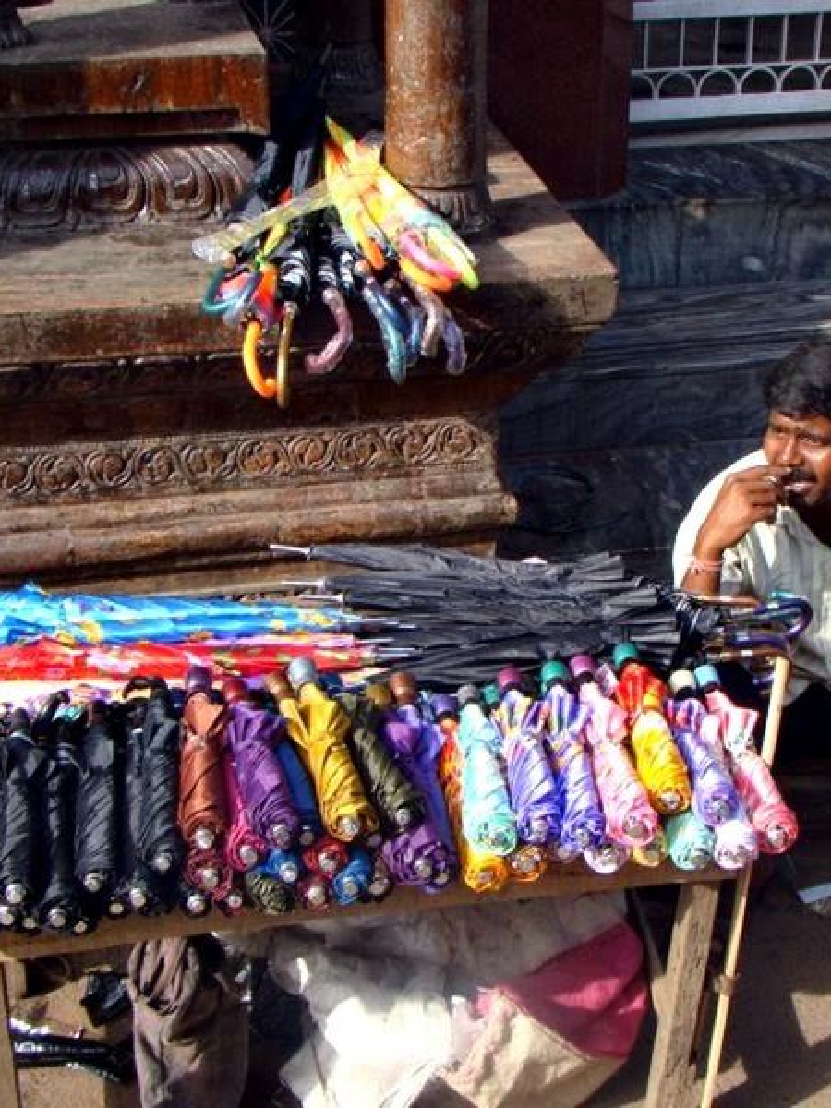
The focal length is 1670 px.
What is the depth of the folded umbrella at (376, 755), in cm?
260.5
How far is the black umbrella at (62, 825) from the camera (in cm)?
254.3
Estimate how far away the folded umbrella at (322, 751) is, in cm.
262.1
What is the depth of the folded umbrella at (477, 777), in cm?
270.3
